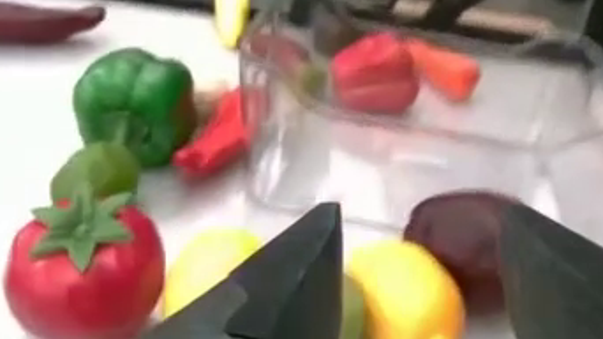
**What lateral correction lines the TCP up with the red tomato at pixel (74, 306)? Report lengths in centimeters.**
left 13.6 cm

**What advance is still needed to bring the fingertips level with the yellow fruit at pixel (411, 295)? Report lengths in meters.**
approximately 0.133 m

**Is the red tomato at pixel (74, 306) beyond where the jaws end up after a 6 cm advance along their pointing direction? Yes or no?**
yes

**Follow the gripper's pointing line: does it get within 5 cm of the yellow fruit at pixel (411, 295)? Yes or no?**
no

